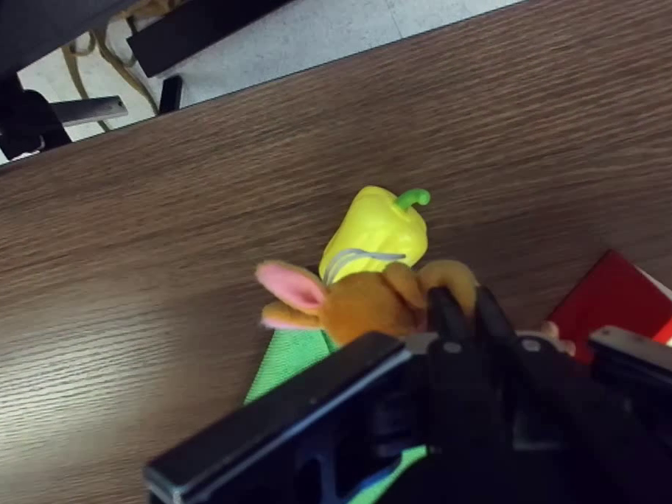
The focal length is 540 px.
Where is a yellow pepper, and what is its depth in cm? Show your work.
Position in the image: (380, 236)
Edges: (335, 234), (427, 239)
Size in pixels = sqrt((427 - 335)**2 + (239 - 234)**2) = 92 px
Real size ~ 4.9 cm
Depth = focal length * real size / size in pixels = 540 * 4.9 / 92 = 28.8 cm
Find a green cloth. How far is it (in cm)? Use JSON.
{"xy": [298, 347], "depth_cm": 33.2}
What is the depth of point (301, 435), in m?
0.096
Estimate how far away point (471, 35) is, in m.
0.274
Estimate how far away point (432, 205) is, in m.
0.304
